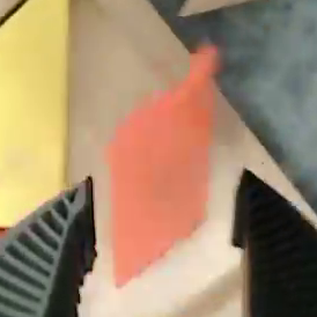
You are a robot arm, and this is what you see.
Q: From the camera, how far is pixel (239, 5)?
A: 13.1 cm
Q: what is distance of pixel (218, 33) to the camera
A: 13.3 cm
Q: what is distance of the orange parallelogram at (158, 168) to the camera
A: 13.8 cm
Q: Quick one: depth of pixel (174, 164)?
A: 13.9 cm
